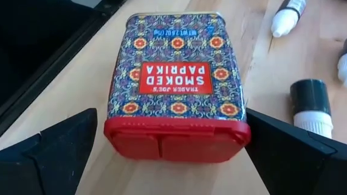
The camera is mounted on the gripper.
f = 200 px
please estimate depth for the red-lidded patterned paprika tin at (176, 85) Estimated at 9.8cm.
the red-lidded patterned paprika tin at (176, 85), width That'd be about 6.4cm.
